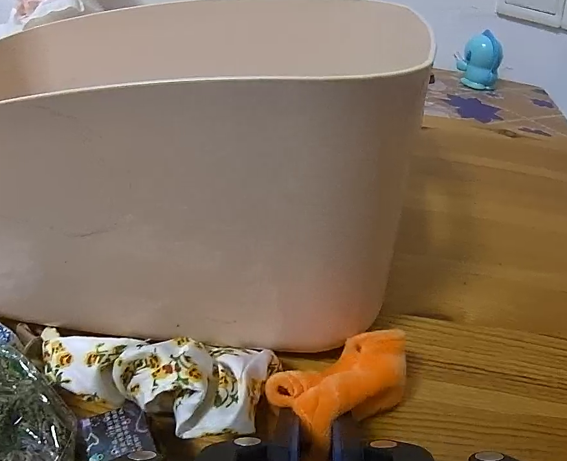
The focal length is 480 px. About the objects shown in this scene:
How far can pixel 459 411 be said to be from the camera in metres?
0.168

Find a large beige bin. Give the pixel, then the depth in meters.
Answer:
(138, 193), 0.143 meters

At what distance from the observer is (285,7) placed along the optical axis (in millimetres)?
287

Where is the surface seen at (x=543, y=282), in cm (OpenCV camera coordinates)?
(13.8, 2.4, 23.0)

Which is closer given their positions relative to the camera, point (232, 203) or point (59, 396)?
point (232, 203)

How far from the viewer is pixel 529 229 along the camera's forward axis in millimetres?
273

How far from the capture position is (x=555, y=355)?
18.8 centimetres

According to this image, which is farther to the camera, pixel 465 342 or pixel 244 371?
pixel 465 342

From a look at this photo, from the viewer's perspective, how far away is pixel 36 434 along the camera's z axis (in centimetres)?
14.4

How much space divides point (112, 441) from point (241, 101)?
0.361ft

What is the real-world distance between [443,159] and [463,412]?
228 mm

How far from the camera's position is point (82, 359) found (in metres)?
0.145

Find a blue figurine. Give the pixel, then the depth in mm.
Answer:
(479,60), 497 mm

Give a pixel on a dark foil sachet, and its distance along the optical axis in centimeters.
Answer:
(116, 434), 14.0 centimeters

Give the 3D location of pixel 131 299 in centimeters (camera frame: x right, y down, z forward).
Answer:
(-5.8, 2.5, 17.7)

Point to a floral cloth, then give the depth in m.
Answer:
[165, 374], 0.142 m

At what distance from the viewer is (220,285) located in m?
0.164

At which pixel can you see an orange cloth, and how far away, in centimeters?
(352,380), 13.9 centimeters

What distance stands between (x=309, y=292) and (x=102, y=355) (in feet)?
0.238

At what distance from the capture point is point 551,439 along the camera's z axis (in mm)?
152

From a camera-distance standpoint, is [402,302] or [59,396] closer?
[59,396]

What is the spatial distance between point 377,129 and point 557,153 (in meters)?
0.327
